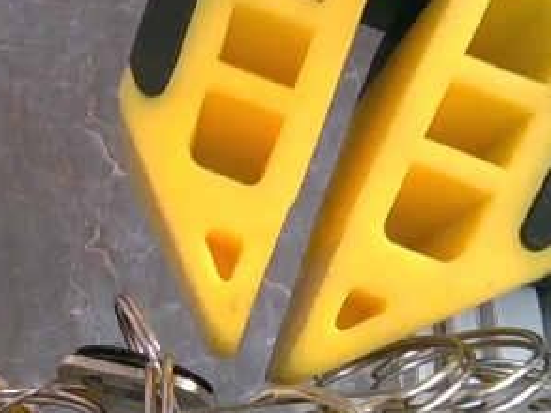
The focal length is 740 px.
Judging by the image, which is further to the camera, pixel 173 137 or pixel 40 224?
pixel 40 224

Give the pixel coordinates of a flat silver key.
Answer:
(106, 374)

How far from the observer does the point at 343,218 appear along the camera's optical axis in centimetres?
9.9

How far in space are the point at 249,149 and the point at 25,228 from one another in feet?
0.833

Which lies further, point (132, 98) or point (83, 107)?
point (83, 107)

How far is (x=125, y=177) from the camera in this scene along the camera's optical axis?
36.0cm

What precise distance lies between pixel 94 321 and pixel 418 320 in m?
0.232

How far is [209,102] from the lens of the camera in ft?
0.312

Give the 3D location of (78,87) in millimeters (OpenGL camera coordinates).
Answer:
(-108, 65, -393)

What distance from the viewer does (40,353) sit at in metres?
0.292

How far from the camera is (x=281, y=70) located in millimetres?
100

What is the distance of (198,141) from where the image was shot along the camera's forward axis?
0.338 feet

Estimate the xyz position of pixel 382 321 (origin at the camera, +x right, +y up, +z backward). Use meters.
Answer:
(0.013, -0.015, -0.098)

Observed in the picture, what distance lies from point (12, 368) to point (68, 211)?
0.084m

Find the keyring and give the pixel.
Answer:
(160, 385)

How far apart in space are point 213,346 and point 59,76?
33.0 cm

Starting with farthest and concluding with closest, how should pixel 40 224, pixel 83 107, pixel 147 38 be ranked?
pixel 83 107
pixel 40 224
pixel 147 38

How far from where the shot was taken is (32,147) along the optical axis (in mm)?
359

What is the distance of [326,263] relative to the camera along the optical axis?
10.0cm
